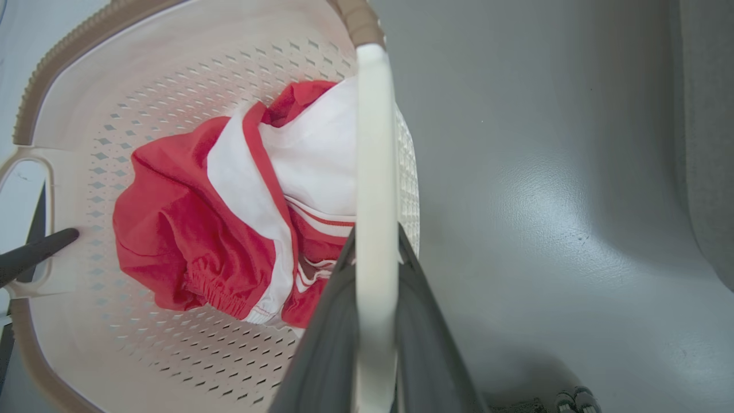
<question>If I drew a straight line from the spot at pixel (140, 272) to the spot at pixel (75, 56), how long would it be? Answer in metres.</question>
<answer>roughly 0.151 metres</answer>
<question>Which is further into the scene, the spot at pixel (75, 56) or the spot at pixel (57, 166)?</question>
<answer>the spot at pixel (57, 166)</answer>
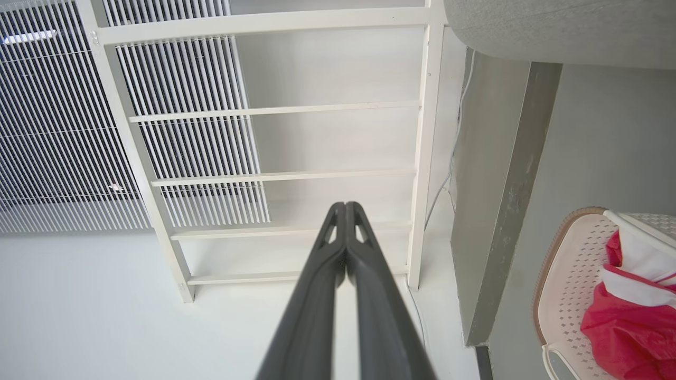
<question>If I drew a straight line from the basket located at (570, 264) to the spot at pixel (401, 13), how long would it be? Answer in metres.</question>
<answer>roughly 0.638 metres</answer>
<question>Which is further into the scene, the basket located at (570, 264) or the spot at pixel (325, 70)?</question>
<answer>the spot at pixel (325, 70)</answer>
